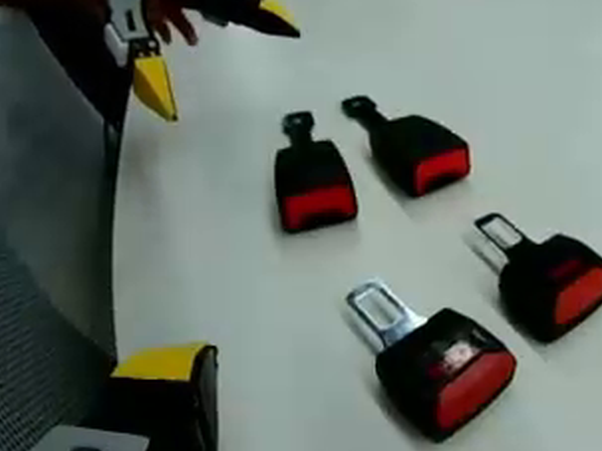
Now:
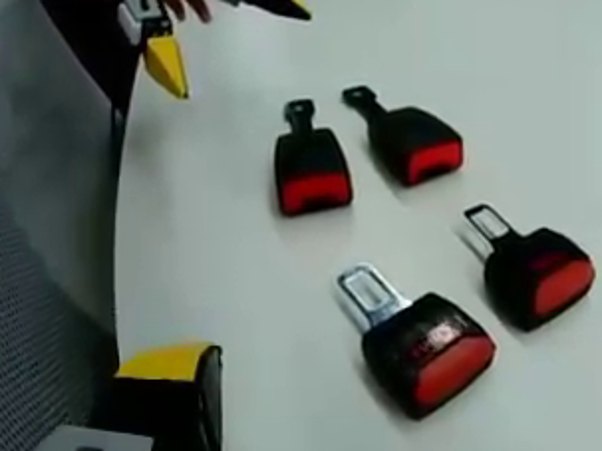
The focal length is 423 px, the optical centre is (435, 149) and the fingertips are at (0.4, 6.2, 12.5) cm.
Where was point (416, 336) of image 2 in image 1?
[432, 356]
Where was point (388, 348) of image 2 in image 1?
[404, 370]
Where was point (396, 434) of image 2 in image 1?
out of view
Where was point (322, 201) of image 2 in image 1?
[327, 216]
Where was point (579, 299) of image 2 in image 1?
[598, 306]
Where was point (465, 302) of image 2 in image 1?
[482, 316]
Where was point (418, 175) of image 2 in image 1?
[424, 185]
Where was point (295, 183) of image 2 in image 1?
[296, 198]
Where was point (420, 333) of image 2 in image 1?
[436, 353]
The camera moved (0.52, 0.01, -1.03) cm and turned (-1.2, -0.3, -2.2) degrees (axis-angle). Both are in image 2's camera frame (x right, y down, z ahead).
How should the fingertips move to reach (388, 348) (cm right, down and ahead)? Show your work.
Same point in image 1: (404, 370)
Lens distortion: large, but it mostly cancels out here
With the camera's turn undone = (404, 370) rotated by (1.2, 0.3, 2.2) degrees = (398, 357)
Parallax in x = 398 - 388 = 10 px
Pixels from centre = 398 - 435 = -37 px
Depth = (focal length * move right - pixels from centre * move ahead) / parallax = (423 * 0.52 - (-37) * (-1.03)) / 10 = (219.96 - 38.11) / 10 = 181.85 / 10 = 18.2 cm
Right of the camera ~ -2.2 cm
Down from the camera ~ 9.4 cm
From the fingertips = (right, down, depth) - fingertips = (-2.2, 9.4, 18.2) - (0.4, 6.2, 12.5) = (-2.6, 3.2, 5.7) cm
Between the fingers? no
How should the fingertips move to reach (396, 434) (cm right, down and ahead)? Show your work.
Same point in image 1: out of view, so can't triangulate
Depth ~ 16.6 cm
Right of the camera ~ -1.8 cm
Down from the camera ~ 13.4 cm
From the fingertips = (right, down, depth) - fingertips = (-1.8, 13.4, 16.6) - (0.4, 6.2, 12.5) = (-2.2, 7.2, 4.1) cm
Between the fingers? no
